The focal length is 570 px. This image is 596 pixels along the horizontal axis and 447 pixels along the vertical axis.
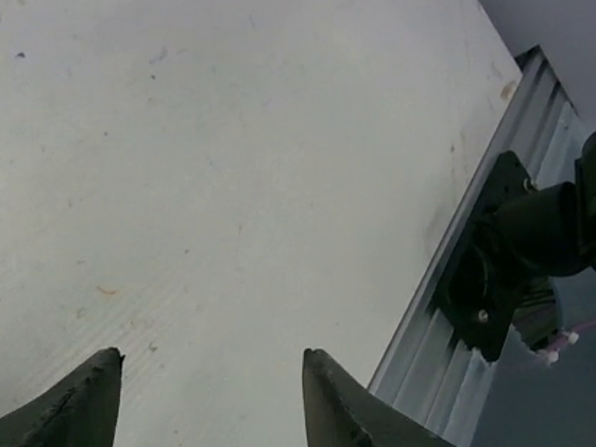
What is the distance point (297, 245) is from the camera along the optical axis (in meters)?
0.32

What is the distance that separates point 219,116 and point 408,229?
16.1 cm

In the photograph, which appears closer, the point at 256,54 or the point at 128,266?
the point at 128,266

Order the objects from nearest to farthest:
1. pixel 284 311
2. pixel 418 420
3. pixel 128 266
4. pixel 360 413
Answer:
pixel 360 413
pixel 128 266
pixel 284 311
pixel 418 420

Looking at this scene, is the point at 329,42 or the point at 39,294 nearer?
the point at 39,294

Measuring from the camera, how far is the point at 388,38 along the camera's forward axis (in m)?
0.46

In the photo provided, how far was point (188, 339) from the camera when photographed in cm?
25.6

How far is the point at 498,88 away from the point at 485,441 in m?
0.34

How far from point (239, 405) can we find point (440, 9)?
1.360ft

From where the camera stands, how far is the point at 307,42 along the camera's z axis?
383 millimetres

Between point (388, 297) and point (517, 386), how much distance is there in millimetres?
151

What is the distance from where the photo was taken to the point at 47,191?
23.1cm

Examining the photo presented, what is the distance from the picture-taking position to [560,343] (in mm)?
482

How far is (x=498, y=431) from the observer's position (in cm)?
40.1

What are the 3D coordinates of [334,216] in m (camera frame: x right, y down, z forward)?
(0.022, -0.004, 0.351)

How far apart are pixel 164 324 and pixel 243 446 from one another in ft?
0.23

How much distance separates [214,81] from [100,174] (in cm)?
9.6

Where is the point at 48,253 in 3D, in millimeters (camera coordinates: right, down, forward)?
(-103, 12, 224)

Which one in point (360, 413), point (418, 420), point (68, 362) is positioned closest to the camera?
point (360, 413)

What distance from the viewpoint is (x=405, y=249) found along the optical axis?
39.0 centimetres

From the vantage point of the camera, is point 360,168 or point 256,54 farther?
point 360,168

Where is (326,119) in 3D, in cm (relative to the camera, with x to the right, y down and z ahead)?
(1.7, -6.7, 37.3)

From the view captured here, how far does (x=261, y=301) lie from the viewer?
0.29 meters
